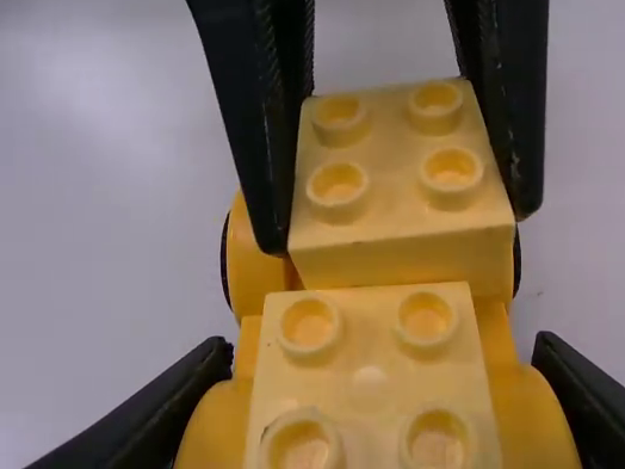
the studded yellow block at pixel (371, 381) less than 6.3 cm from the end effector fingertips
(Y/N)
Y
